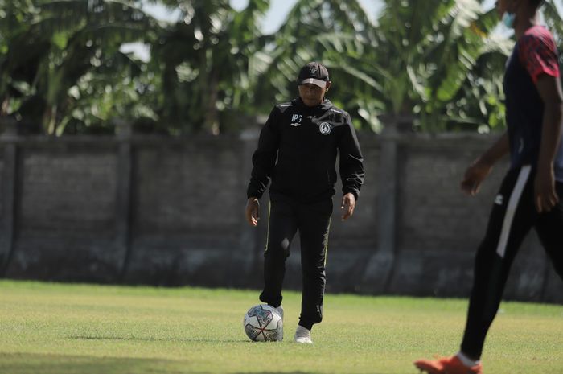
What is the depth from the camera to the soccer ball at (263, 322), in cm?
1660.9
